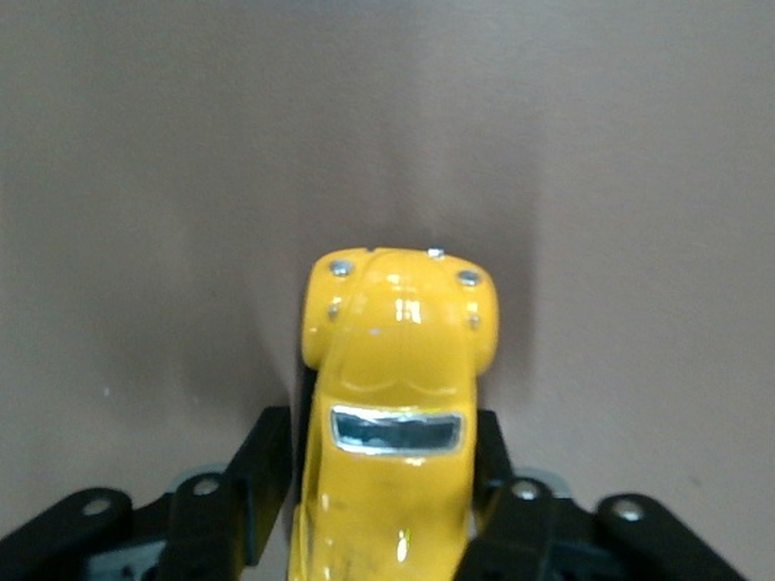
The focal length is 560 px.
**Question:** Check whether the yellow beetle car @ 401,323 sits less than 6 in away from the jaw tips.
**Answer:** Yep

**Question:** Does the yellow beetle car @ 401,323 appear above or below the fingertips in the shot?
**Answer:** Above

